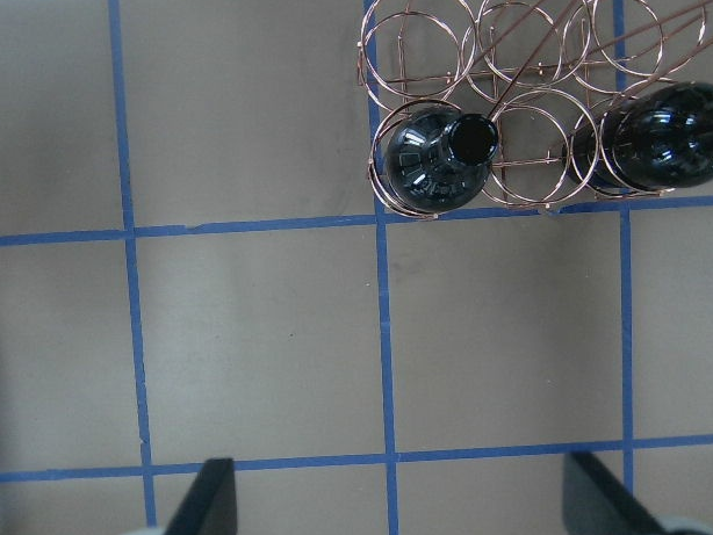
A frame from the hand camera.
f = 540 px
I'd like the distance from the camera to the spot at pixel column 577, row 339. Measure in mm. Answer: Roughly 531 millimeters from the viewpoint.
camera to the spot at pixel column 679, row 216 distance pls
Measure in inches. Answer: 20.5 inches from the camera.
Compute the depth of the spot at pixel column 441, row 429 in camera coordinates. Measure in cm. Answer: Looks like 54.0 centimeters.
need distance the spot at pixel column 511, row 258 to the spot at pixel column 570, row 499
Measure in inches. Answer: Roughly 15.9 inches in a straight line.
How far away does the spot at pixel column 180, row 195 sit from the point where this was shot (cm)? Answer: Its depth is about 52.2 centimeters.
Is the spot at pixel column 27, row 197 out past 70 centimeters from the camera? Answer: no
